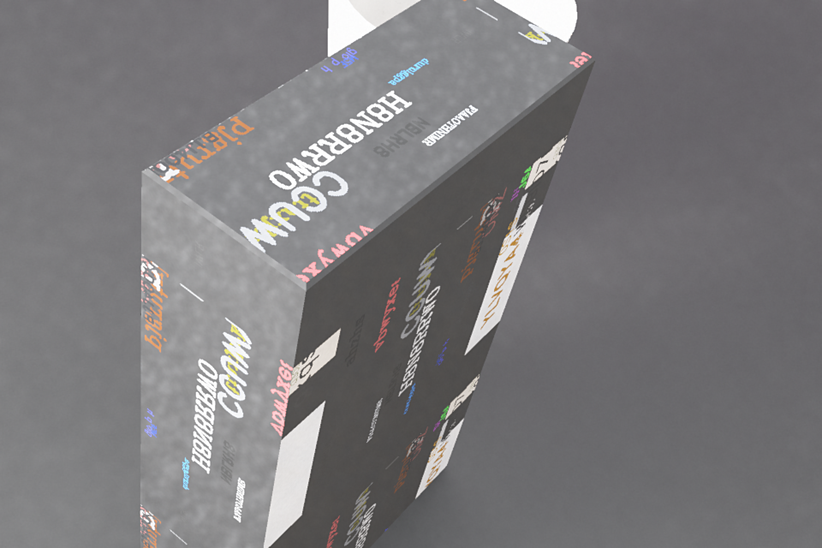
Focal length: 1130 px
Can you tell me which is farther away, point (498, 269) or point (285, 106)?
point (498, 269)
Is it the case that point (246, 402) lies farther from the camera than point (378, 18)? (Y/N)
N
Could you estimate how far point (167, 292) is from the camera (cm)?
21.5 cm
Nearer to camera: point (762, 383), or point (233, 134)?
point (233, 134)
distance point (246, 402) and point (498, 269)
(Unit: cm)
8.4 cm
